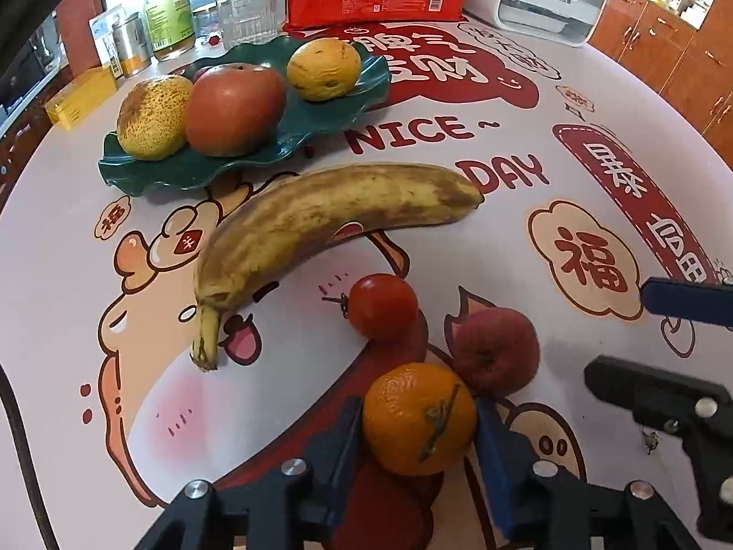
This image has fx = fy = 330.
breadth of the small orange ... 4 cm.
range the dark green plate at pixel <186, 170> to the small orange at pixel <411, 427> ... 20 cm.
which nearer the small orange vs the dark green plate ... The small orange.
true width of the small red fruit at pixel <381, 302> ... 3 cm.
